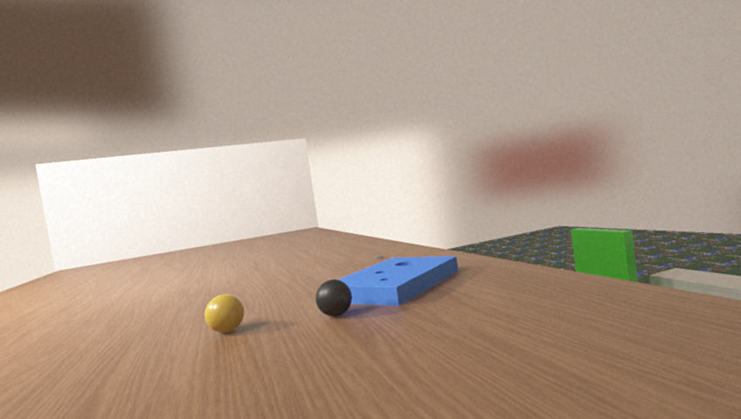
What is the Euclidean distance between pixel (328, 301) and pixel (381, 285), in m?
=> 0.076
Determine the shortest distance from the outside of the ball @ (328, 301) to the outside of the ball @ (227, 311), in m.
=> 0.086
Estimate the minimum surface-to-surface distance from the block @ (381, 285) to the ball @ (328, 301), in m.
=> 0.024
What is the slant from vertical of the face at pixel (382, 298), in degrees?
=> 0
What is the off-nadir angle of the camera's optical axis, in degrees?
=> 87
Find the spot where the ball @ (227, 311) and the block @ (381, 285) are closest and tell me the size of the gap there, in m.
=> 0.109
